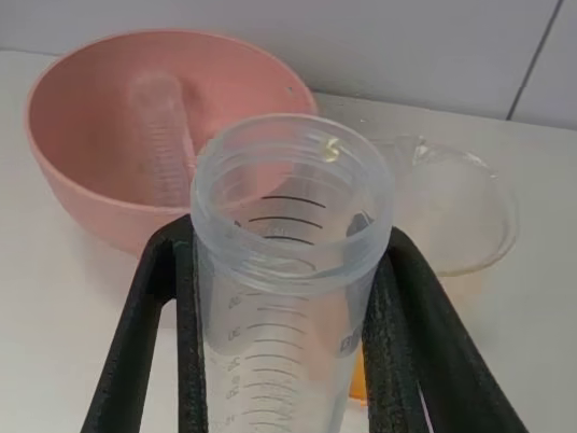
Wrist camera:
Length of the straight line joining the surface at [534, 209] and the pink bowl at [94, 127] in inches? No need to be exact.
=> The estimated distance from the pink bowl at [94, 127] to the surface at [534, 209] is 11 in.
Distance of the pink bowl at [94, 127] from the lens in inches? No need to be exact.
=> The camera is separated from the pink bowl at [94, 127] by 16 in.
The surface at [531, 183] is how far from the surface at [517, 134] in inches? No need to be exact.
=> The surface at [531, 183] lies at a distance from the surface at [517, 134] of about 2 in.
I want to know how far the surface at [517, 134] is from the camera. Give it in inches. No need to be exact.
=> The surface at [517, 134] lies at roughly 20 in from the camera.
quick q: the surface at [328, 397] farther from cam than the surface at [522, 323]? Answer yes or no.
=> no
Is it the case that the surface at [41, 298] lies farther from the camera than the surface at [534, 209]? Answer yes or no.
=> no
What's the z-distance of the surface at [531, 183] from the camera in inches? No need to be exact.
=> Along the camera's viewing axis, the surface at [531, 183] is 18 in out.
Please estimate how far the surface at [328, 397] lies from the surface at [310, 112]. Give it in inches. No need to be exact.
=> Going straight from the surface at [328, 397] to the surface at [310, 112] covers 10 in.
